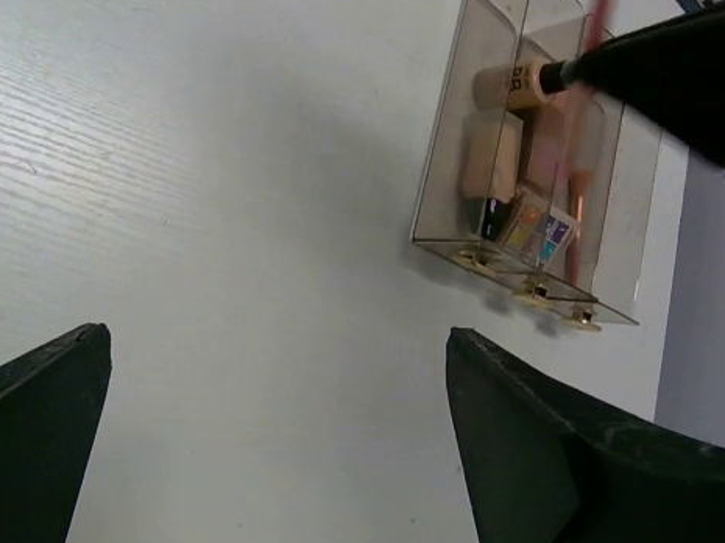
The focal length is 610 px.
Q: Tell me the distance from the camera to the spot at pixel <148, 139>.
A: The depth is 32.6 centimeters.
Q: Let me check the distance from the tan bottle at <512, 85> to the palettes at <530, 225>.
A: It comes to 11.3 centimeters.
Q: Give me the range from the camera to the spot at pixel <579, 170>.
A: Around 54.5 centimeters.
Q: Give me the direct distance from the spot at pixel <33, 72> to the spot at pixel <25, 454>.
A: Around 24.9 centimeters, point to point.
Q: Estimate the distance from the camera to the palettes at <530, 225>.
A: Maybe 51.9 centimeters.
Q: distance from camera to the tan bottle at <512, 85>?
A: The depth is 48.9 centimeters.
